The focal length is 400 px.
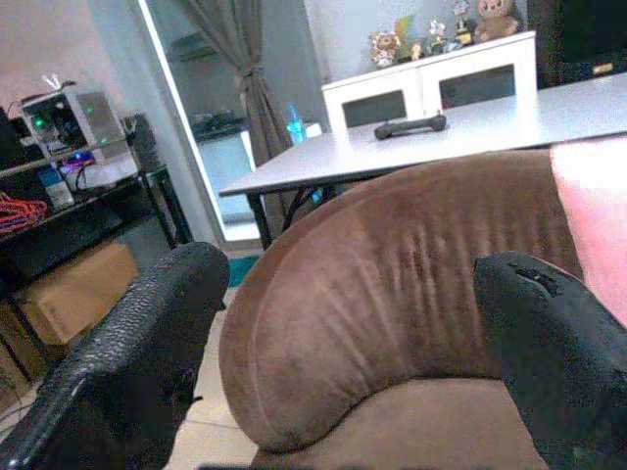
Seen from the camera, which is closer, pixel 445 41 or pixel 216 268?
pixel 216 268

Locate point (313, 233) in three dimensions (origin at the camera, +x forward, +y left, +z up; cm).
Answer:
(70.3, 0.9, 0.3)

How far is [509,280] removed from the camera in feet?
0.271

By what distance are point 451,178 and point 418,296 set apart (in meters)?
0.208

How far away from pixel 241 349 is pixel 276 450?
0.598ft

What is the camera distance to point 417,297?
0.675 meters

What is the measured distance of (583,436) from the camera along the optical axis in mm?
60

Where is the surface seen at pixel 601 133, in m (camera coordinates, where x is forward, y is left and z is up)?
(0.677, -0.481, 0.173)

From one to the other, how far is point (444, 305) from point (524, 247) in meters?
0.155

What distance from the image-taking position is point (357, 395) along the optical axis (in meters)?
0.689

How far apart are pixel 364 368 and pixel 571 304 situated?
65.8cm

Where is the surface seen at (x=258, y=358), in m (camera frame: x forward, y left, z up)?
(0.602, 0.091, -0.187)

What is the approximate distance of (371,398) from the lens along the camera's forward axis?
70.3 cm

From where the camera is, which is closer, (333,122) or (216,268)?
(216,268)

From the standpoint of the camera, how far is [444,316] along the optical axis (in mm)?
666

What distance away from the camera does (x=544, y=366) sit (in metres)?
0.069

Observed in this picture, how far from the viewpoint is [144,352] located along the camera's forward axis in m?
0.064

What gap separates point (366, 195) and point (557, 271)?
2.160 ft

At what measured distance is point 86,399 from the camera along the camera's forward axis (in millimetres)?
64

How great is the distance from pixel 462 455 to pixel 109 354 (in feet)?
1.980

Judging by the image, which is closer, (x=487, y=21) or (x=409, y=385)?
(x=409, y=385)

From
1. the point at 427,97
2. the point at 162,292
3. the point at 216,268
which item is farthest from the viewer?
the point at 427,97

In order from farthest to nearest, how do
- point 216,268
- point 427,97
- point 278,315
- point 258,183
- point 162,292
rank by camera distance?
point 427,97 → point 258,183 → point 278,315 → point 216,268 → point 162,292
